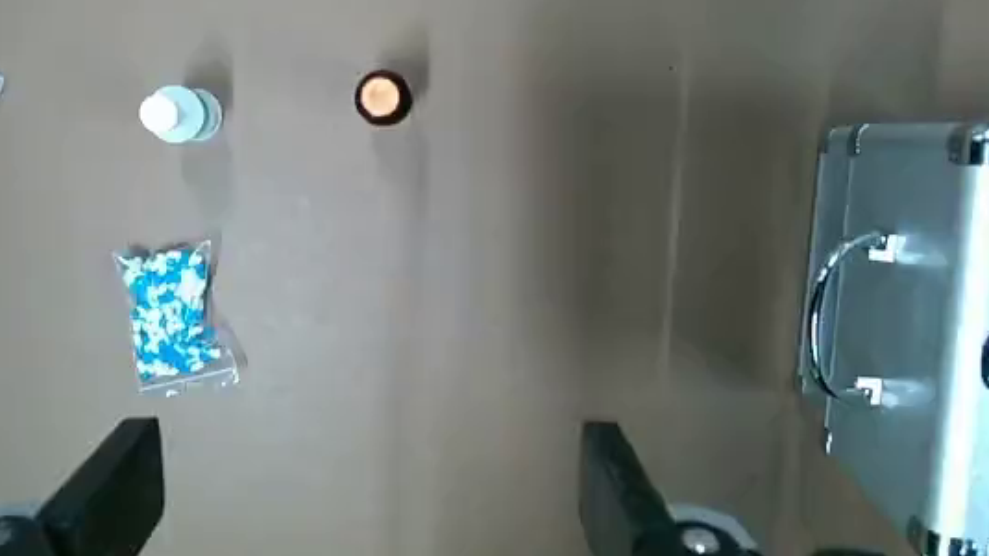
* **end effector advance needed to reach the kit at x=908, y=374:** 279 mm
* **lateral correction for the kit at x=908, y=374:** right
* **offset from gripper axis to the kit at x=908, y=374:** right: 309 mm / down: 92 mm
